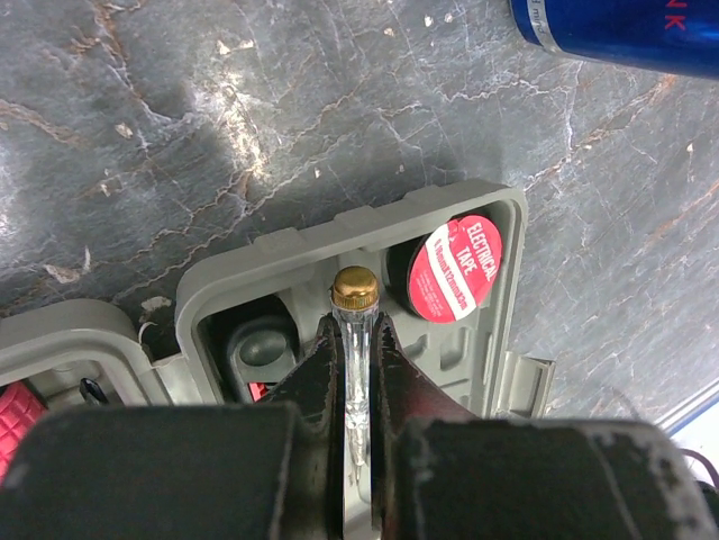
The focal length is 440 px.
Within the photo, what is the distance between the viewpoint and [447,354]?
205mm

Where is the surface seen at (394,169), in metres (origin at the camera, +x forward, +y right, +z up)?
(0.150, 0.010, 0.035)

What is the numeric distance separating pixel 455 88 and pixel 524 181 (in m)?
0.06

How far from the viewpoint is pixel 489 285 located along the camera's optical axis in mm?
169

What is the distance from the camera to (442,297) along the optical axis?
15.9 centimetres

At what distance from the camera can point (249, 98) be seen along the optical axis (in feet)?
0.38

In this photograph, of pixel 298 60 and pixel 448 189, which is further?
pixel 448 189

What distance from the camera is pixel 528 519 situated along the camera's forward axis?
0.03 metres

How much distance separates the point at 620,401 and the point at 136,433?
43.1cm

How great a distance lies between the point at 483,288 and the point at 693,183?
177 millimetres

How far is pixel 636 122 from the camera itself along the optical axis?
19.9cm

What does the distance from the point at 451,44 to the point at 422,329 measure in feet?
0.33

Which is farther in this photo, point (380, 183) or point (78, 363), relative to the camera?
point (380, 183)

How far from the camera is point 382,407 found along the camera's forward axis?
0.08 metres

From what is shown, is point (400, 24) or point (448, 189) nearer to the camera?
point (400, 24)

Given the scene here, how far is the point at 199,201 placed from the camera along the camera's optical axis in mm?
124

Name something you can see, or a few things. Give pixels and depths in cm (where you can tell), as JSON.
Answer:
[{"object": "clear-plastic tester screwdriver", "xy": [355, 290]}, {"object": "drink can", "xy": [618, 28], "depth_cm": 11.2}, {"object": "glossy tape roll", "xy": [455, 268], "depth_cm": 15.9}]

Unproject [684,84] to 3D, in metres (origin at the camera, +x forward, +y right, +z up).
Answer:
(0.203, 0.148, 0.087)
